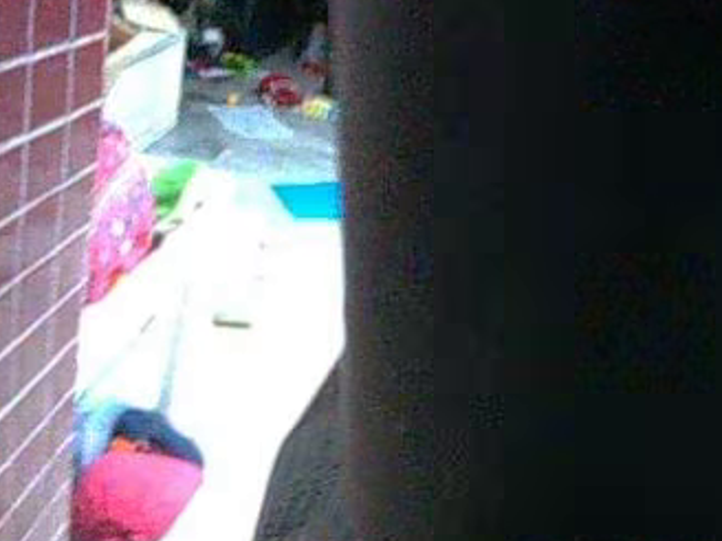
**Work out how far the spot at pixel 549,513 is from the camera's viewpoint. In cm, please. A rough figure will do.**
7

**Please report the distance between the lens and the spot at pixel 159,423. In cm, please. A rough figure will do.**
129

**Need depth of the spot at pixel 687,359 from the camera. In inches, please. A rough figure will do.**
3

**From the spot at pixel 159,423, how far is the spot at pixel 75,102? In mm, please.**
764

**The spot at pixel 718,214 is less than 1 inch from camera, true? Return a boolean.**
False

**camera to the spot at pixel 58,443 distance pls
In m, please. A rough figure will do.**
0.74

